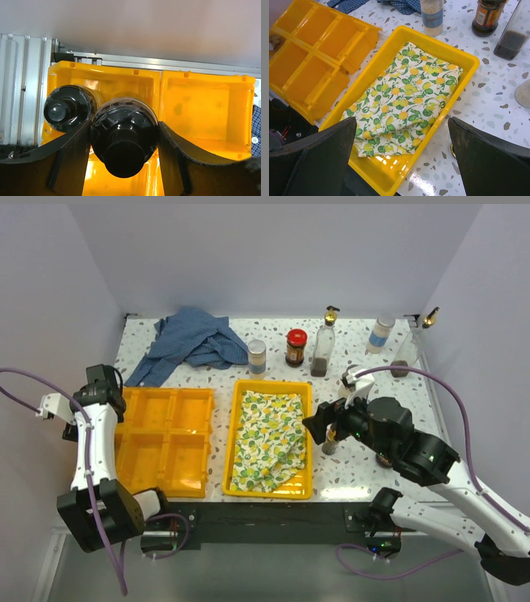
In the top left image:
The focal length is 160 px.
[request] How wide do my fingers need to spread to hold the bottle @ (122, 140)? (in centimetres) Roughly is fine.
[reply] It measures about 5 cm.
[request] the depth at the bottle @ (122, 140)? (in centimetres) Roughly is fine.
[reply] It's about 10 cm away.
